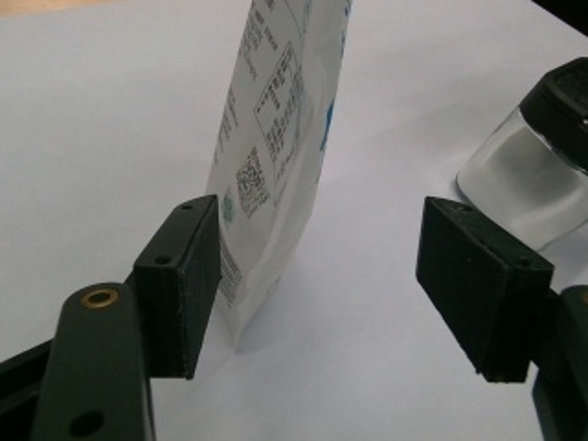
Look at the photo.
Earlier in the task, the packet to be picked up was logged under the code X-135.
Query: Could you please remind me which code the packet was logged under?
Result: It was X-135.
Query: Please compare the pouch at [278, 138] and pixel [92, 72] and say which is nearer to the camera.
Result: The pouch at [278, 138] is closer.
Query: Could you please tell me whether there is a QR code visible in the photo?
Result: Yes, there is a QR code visible.
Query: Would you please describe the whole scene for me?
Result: Two black gripper jaws reach in from the left and right over a plain white surface. A white printed packet stands between them, near the left jaw. A clear container with a black lid sits at the right edge.
Query: How do pixel [375, 276] and pixel [208, 188] compare, which is closer to the camera?
Result: It looks like pixel [208, 188] is nearer.
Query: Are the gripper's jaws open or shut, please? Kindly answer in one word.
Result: Open
